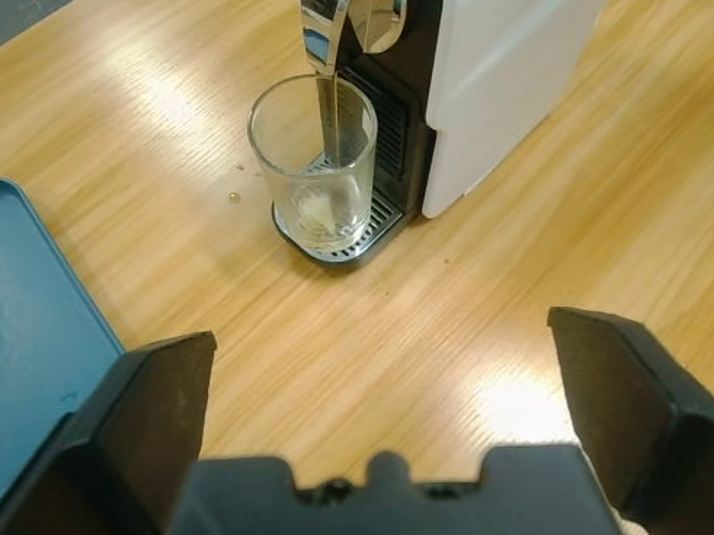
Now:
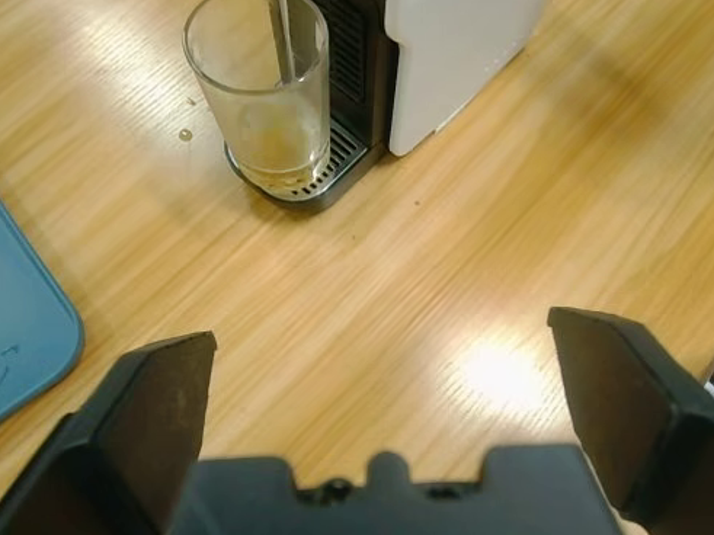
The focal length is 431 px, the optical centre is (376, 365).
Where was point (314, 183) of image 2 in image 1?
[353, 246]
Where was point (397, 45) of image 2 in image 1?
[435, 132]
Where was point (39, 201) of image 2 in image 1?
[100, 257]
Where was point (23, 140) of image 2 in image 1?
[86, 199]
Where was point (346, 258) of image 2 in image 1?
[380, 312]
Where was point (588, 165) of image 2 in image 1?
[610, 225]
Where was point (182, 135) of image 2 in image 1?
[231, 198]
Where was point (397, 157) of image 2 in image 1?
[428, 219]
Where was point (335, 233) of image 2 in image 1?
[370, 289]
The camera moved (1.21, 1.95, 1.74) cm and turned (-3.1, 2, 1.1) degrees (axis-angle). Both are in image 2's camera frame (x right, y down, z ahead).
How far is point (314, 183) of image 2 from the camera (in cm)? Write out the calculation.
Same point in image 1: (353, 246)
Lens distortion: small
Without the rotation = (353, 246) rotated by (3.1, -2, -1.1) degrees = (335, 221)
Parallax in y = 221 - 183 = 38 px
Pixels from centre = 221 - 365 = -144 px
Depth = (focal length * move down - pixels from centre * move ahead) / parallax = (431 * 1.95 - (-144) * 1.74) / 38 = (840.45 - (-250.56)) / 38 = 1091.01 / 38 = 28.7 cm
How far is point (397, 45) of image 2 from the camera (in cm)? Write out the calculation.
Same point in image 1: (435, 132)
Lens distortion: small
Without the rotation = (435, 132) rotated by (3.1, -2, -1.1) degrees = (417, 101)
Parallax in y = 101 - 45 = 56 px
Pixels from centre = 101 - 365 = -264 px
Depth = (focal length * move down - pixels from centre * move ahead) / parallax = (431 * 1.95 - (-264) * 1.74) / 56 = (840.45 - (-459.36)) / 56 = 1299.81 / 56 = 23.2 cm
